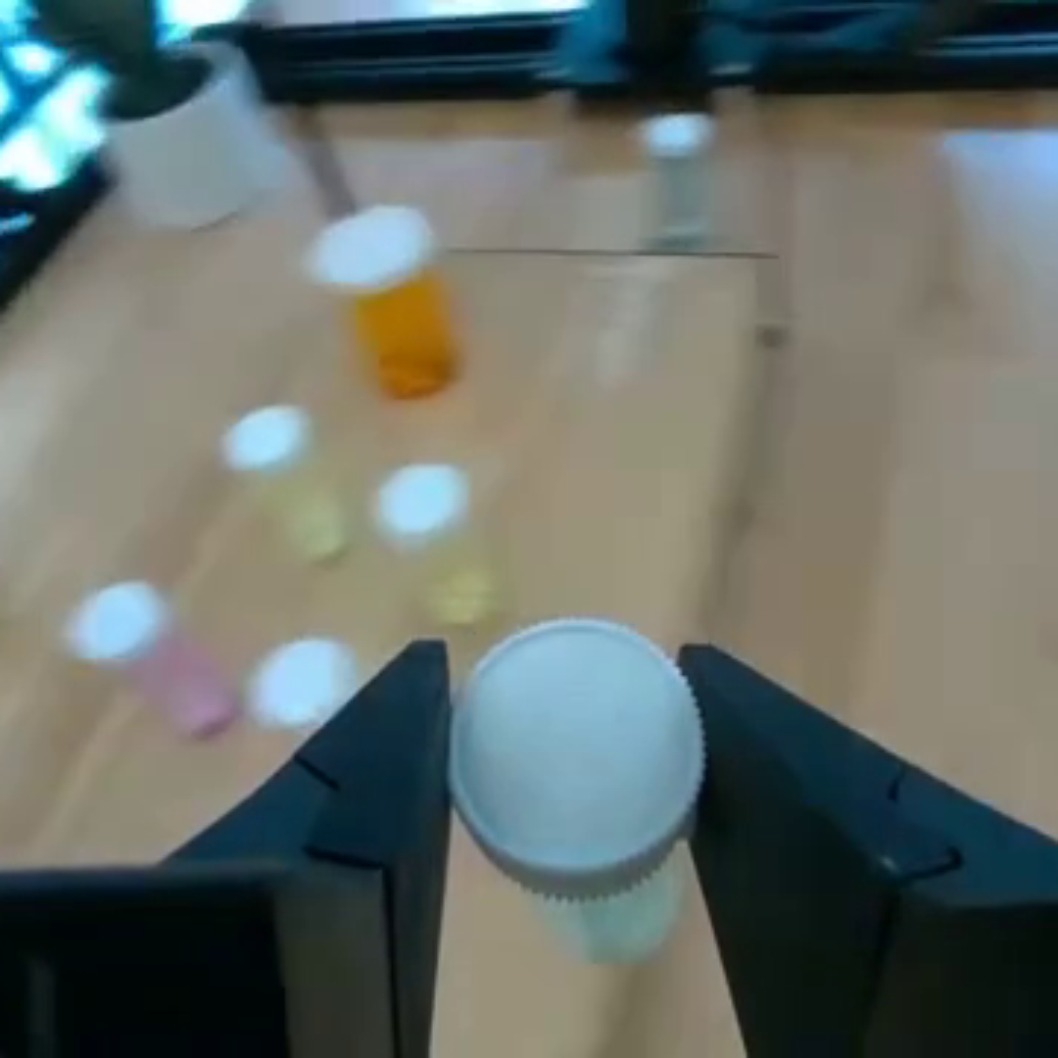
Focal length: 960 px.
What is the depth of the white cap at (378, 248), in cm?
36.6
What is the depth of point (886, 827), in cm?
6.6
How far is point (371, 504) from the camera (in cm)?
37.3
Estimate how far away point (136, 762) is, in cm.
32.6
